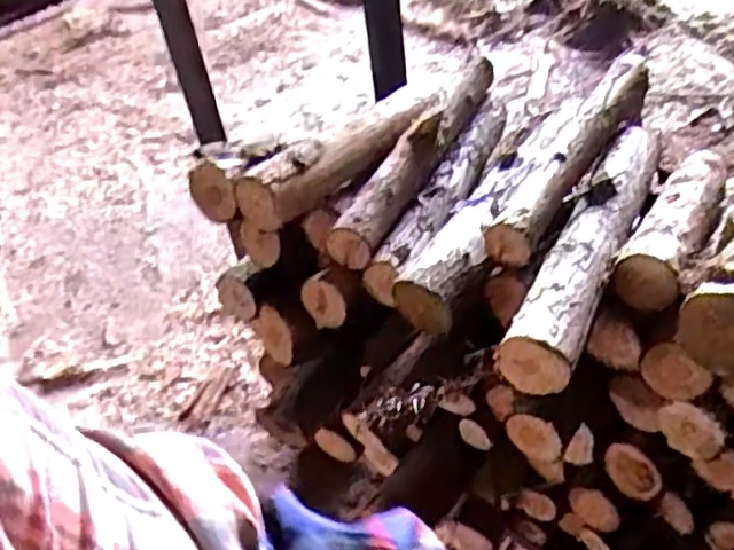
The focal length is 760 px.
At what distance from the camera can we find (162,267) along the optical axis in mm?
2292

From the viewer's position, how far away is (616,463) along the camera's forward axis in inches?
38.95

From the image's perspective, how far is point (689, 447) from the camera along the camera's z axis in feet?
2.96

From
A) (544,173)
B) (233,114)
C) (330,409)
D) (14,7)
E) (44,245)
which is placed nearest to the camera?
(544,173)

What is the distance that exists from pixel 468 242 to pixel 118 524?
0.80 metres

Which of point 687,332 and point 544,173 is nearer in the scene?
point 687,332

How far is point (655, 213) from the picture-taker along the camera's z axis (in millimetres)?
1013

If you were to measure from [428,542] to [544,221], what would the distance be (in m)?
0.69

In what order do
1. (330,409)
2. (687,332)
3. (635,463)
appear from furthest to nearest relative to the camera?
1. (330,409)
2. (635,463)
3. (687,332)

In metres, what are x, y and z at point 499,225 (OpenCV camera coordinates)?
(0.166, -0.063, 0.950)

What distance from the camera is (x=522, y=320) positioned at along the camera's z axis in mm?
807

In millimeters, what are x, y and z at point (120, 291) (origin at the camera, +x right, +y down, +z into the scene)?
(-700, 47, 2217)

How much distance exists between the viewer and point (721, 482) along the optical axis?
91.3 cm

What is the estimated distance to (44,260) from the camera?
95.61 inches

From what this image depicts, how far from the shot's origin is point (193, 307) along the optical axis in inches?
83.34

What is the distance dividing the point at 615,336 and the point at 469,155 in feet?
1.50

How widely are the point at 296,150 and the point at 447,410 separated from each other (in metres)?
0.45

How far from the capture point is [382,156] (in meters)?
1.20

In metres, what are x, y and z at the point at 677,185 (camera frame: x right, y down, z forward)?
(0.442, -0.128, 1.068)

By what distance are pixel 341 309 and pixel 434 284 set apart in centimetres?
16.9

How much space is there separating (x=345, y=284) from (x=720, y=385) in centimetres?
51.6

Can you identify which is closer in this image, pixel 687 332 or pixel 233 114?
pixel 687 332

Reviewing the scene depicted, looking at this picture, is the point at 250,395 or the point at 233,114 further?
the point at 233,114
